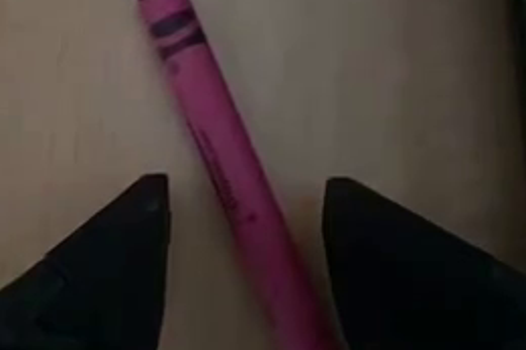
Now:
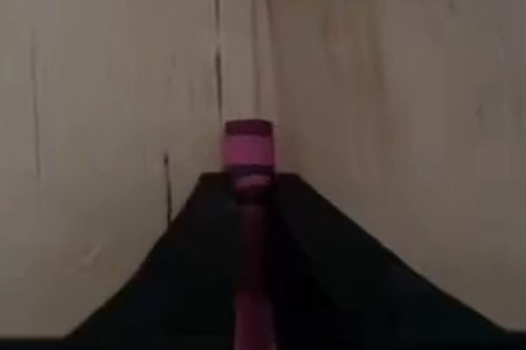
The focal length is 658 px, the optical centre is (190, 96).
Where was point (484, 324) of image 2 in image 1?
on the gripper
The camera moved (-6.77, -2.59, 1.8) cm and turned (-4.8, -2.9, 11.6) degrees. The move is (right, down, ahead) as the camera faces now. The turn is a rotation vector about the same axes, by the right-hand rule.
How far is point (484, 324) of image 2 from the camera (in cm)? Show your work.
In image 1: it moves with the camera, so can't triangulate
Estimated depth ≈ 6.2 cm
